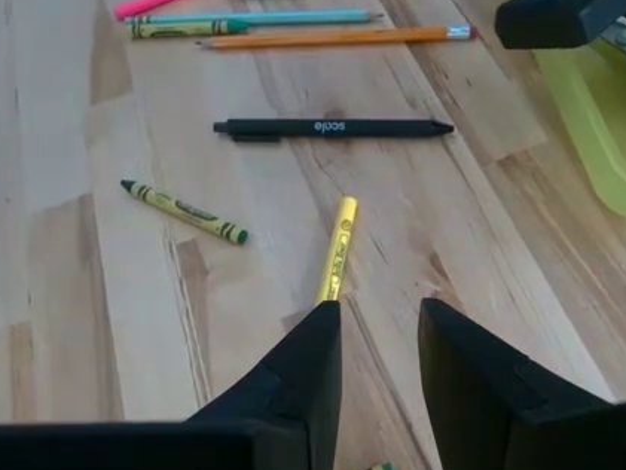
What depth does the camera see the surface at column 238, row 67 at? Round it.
Approximately 13 in
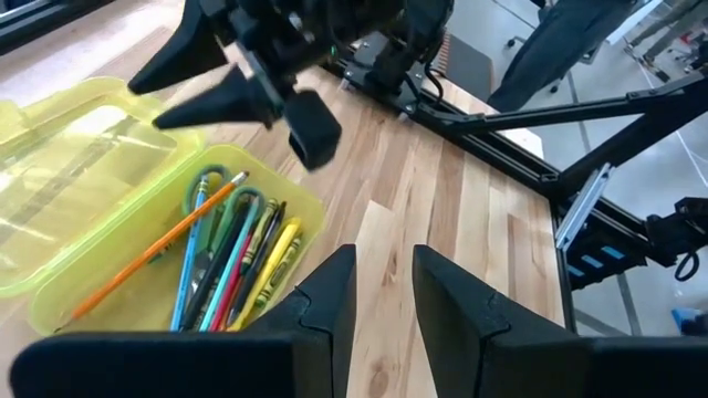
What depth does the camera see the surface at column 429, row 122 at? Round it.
Approximately 23 in
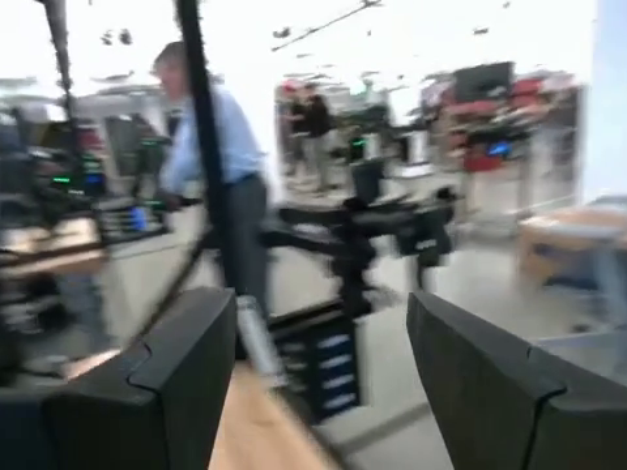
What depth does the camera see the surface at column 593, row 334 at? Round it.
Approximately 73 in
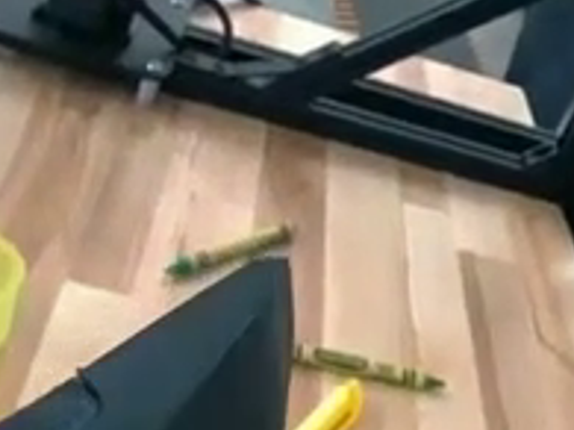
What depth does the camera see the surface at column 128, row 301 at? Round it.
Approximately 19 in
